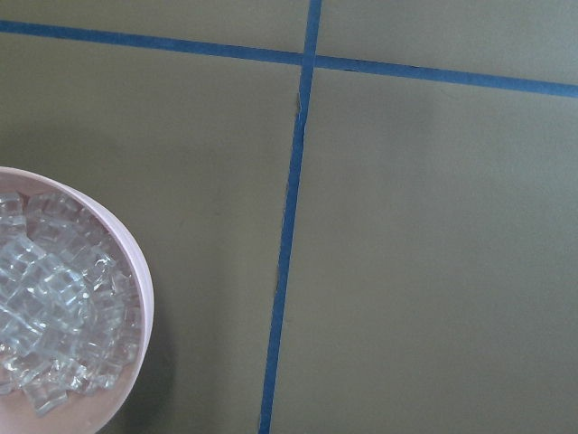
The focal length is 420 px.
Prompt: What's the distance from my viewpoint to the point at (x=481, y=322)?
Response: ~14.5 inches

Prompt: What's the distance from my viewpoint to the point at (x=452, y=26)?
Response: ~13.8 inches

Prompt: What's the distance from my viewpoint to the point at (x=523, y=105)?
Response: ~14.0 inches

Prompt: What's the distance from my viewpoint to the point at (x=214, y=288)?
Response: ~14.5 inches

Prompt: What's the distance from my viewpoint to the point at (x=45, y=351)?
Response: ~12.2 inches

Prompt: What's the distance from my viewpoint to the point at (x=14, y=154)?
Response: ~14.3 inches

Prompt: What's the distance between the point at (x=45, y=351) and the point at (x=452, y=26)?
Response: ~16.3 inches

